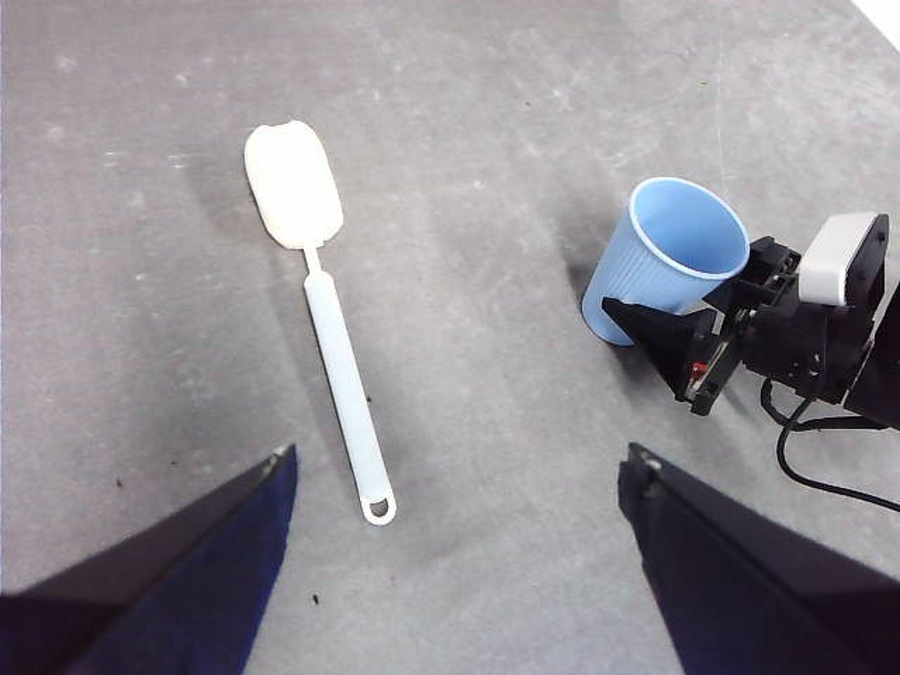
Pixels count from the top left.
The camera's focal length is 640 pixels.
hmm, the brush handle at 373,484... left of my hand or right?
Left
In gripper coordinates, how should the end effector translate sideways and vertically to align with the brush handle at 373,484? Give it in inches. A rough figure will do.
Left by 2 in, then down by 5 in
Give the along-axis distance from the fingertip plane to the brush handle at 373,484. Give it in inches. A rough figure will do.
8 in
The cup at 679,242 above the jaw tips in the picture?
Yes
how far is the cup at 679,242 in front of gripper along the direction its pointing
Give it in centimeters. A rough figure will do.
35 cm
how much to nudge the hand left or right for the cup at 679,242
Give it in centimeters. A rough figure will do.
Right by 16 cm
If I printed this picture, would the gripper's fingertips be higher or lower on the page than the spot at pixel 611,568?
Higher
